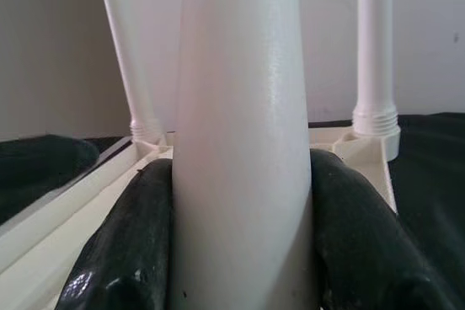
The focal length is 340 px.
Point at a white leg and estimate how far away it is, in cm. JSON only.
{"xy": [243, 282], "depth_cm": 6.5}
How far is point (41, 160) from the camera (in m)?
0.17
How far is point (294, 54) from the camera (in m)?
0.08
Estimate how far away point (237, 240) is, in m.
0.07
